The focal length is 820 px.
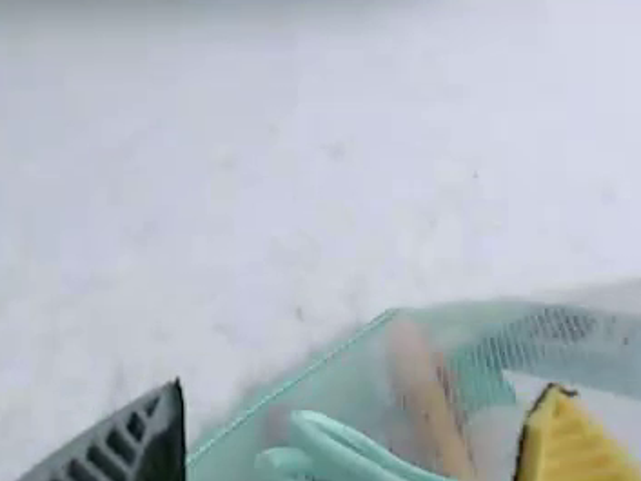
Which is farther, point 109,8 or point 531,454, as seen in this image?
point 109,8

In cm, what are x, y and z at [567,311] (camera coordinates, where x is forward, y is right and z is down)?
(33.4, 9.6, 2.8)

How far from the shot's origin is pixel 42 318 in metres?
0.287

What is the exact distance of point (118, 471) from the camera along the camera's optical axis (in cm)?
10.1

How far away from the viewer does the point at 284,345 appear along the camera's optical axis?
299 millimetres

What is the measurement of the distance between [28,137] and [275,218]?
0.115 metres

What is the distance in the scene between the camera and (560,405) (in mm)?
122

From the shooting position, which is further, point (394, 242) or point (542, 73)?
point (542, 73)

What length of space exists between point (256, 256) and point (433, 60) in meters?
0.180

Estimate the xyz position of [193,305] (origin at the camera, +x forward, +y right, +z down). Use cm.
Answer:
(30.4, -4.8, 2.5)

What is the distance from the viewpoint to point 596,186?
400mm

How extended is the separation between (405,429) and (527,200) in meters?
0.154

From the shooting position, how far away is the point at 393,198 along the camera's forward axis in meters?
0.366

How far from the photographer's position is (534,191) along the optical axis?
38.8 cm

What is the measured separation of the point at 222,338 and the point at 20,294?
2.98 inches

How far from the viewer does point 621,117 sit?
17.37 inches

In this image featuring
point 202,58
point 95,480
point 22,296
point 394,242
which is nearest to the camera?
point 95,480

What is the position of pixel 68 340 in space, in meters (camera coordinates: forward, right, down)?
(0.282, -0.089, 0.035)

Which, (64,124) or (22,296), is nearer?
(22,296)

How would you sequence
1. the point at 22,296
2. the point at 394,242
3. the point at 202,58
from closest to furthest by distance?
the point at 22,296
the point at 394,242
the point at 202,58

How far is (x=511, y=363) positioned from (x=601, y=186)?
137 mm

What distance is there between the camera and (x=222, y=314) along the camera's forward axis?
30.3 centimetres

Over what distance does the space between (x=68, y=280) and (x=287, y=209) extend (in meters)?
0.098
